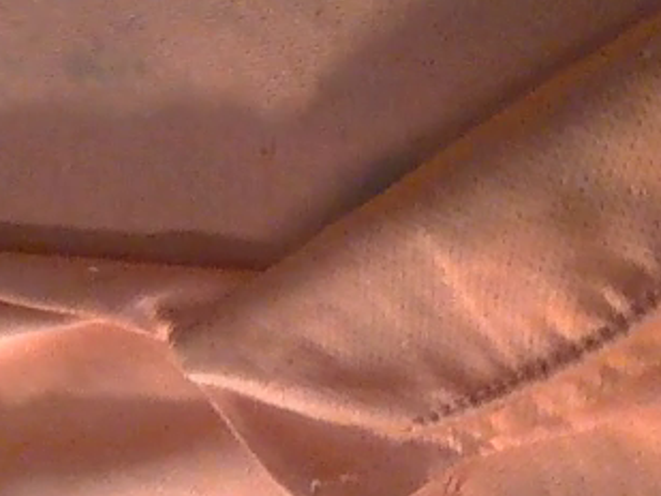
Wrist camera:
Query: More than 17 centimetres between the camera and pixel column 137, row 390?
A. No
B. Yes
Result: B
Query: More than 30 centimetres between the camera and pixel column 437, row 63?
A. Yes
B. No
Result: B
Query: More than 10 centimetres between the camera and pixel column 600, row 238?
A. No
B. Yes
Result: B
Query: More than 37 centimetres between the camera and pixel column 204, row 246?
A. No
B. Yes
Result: A
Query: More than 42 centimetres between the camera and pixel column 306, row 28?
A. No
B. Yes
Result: A
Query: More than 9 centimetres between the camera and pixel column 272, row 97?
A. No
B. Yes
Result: B
